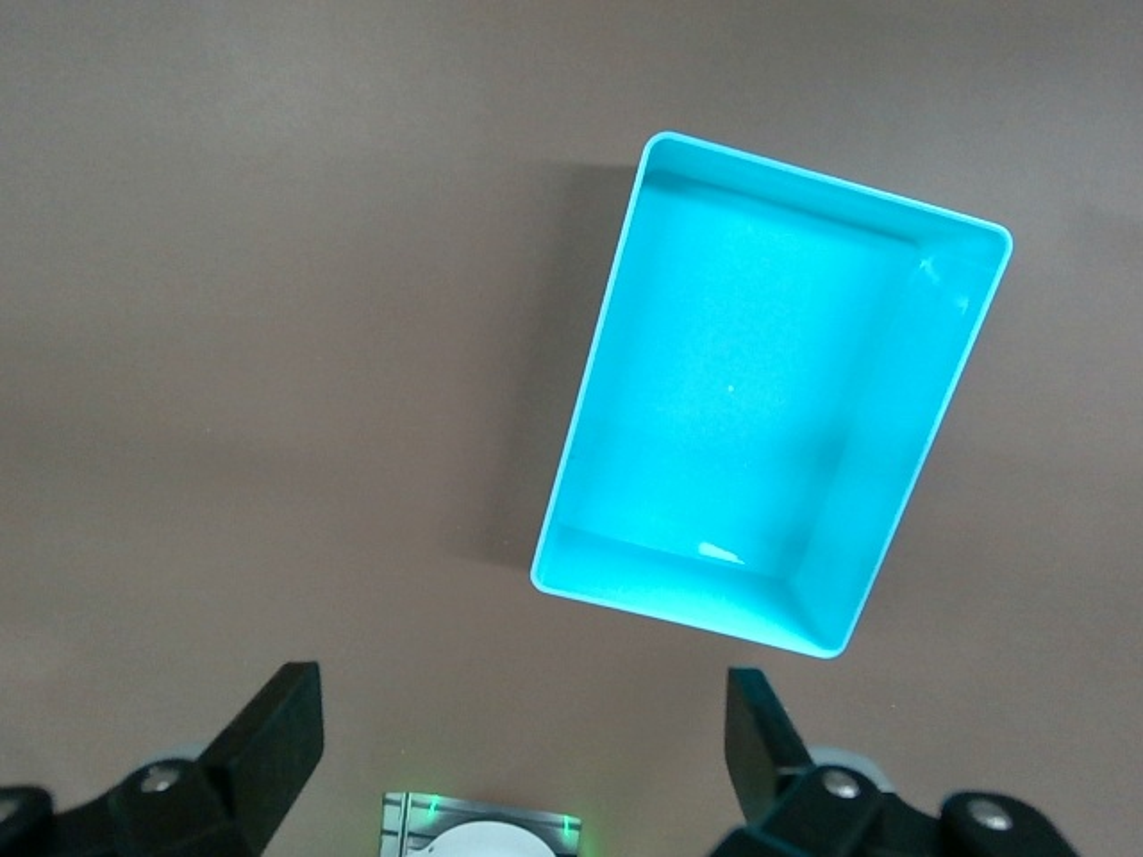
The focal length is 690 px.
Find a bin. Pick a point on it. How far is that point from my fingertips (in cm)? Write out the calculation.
Where the fingertips would meet: pixel (530, 682), depth ≈ 16.4 cm
Bin: pixel (768, 382), depth ≈ 55.4 cm
Forward = object depth - fingertip depth = 55.4 - 16.4 = 39.0 cm
Right of the fingertips ≈ 16.6 cm
Down from the fingertips ≈ -9.9 cm
Distance = sqrt(forward^2 + right^2 + down^2) = sqrt(39.0^2 + 16.6^2 + (-9.9)^2) = 43.5 cm
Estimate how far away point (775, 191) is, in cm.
48.8
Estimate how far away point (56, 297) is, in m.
0.54
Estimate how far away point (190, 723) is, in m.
0.65
